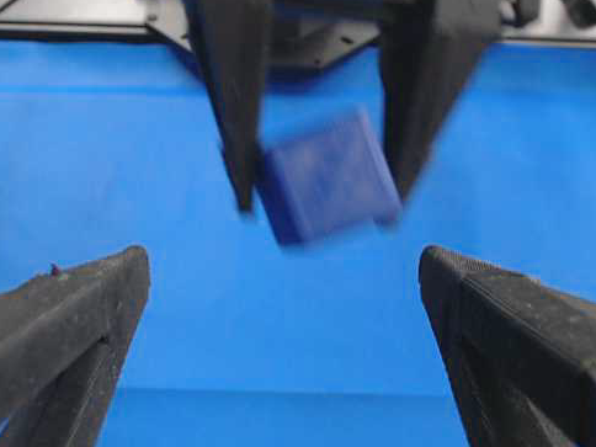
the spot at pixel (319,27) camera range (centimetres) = 62.9
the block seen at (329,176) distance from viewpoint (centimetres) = 19.5
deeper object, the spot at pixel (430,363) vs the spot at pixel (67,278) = spot at pixel (430,363)
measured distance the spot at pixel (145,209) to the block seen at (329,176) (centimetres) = 34.3
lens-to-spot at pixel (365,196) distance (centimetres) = 19.5
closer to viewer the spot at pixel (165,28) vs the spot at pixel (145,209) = spot at pixel (145,209)
